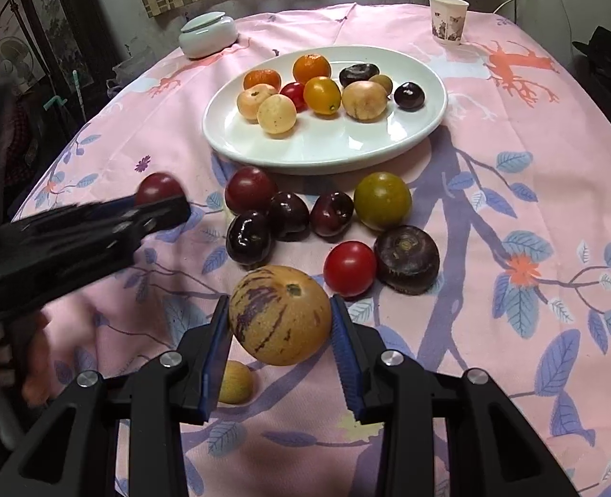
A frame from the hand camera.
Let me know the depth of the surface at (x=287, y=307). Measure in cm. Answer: 10.4
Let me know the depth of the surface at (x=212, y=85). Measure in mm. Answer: 400
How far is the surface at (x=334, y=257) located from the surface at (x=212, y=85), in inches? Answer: 15.2
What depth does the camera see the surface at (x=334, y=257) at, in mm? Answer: 169
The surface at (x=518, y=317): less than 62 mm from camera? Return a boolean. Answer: false
